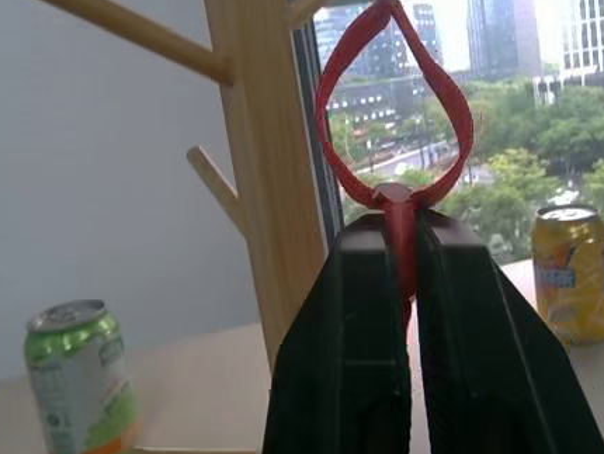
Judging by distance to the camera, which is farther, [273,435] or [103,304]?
[103,304]

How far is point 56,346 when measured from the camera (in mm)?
397

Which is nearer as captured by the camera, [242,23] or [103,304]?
[242,23]

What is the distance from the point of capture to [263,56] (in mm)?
183

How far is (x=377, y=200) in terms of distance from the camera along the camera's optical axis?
0.100 metres

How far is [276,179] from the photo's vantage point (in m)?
0.191

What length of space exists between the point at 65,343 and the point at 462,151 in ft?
1.186

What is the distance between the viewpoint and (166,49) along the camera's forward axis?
165mm

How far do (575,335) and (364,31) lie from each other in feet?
1.429

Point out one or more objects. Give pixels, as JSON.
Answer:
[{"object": "keychain", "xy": [392, 118]}]

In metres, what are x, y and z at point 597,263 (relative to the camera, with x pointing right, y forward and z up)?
(0.242, 0.436, -0.030)

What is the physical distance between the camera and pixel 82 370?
395 mm

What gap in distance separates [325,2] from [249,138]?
0.068 metres

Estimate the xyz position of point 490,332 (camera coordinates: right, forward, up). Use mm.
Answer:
(22, 65, -12)

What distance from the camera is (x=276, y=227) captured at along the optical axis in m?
0.192

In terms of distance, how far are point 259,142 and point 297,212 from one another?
1.08 inches

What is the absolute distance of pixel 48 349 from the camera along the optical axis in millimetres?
397
